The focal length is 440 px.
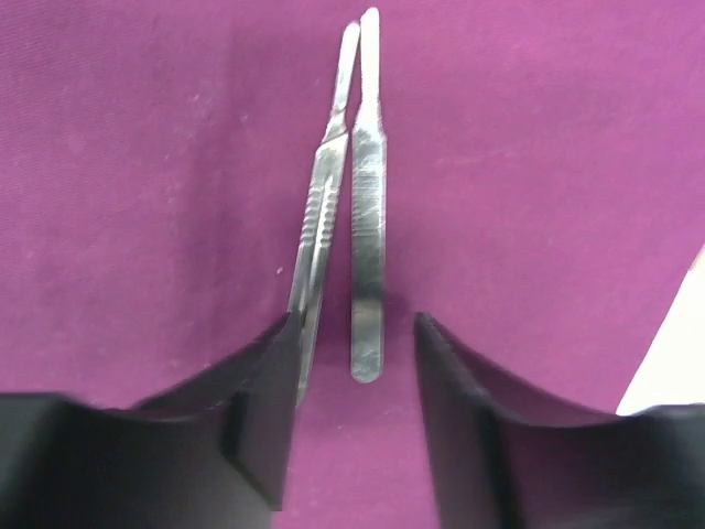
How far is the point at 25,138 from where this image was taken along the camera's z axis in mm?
119

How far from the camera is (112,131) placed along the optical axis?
4.78 inches

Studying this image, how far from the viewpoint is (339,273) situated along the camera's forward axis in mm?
151

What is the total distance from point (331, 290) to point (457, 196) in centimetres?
5.4

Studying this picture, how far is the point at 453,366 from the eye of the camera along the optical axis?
0.359 feet

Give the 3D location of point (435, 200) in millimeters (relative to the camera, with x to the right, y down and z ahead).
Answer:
(25, -24, 146)

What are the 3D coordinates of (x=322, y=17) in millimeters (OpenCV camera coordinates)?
(-11, -70, 118)

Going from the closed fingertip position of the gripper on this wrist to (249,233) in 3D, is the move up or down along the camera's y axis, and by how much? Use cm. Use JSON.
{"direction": "up", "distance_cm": 3.0}

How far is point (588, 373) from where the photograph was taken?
0.626ft

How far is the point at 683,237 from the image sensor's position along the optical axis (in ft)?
0.55

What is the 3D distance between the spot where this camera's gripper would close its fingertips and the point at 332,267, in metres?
0.02

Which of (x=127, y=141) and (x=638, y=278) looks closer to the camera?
(x=127, y=141)

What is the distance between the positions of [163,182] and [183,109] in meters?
0.02

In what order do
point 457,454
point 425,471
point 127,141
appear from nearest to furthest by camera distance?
point 457,454 → point 127,141 → point 425,471

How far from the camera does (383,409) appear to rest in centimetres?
18.0

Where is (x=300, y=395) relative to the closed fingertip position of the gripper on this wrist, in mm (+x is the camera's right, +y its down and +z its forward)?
(-22, 30, 18)

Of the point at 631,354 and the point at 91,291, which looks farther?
the point at 631,354

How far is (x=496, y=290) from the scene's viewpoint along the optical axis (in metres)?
0.17

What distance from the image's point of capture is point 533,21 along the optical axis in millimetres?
127

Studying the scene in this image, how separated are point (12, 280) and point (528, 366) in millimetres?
190

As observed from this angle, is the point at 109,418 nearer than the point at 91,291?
Yes

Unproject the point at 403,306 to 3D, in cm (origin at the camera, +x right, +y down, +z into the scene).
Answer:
(1.6, 1.3, 16.1)

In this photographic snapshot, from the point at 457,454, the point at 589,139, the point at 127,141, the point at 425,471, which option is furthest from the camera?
the point at 425,471

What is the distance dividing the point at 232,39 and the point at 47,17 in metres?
0.04

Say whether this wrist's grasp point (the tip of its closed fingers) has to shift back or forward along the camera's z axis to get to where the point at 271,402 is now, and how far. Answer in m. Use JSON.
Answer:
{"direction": "back", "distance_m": 0.031}

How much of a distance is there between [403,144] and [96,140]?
9.0cm

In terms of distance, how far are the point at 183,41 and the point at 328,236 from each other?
0.07 meters
